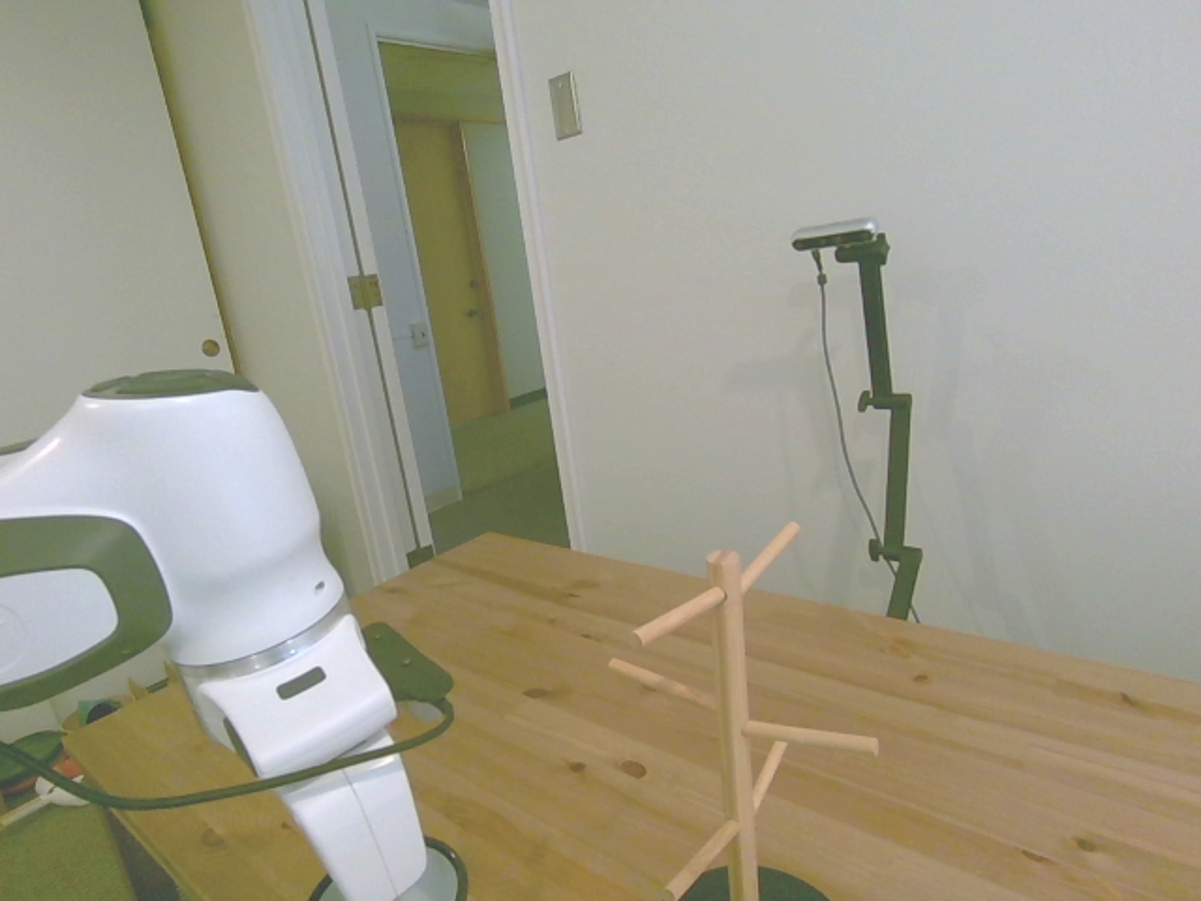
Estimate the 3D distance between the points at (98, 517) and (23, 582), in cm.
3.5
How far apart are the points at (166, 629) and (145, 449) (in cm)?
8.1
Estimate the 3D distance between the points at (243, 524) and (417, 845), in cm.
17.0
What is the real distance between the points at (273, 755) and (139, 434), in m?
0.149
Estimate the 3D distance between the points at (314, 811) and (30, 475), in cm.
18.7
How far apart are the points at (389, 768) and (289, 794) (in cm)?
4.3
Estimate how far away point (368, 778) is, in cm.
33.6
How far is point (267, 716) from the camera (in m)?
0.332
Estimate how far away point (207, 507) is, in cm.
32.9
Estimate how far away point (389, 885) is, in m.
0.340
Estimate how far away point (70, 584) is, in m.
0.301
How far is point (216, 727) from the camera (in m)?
0.353
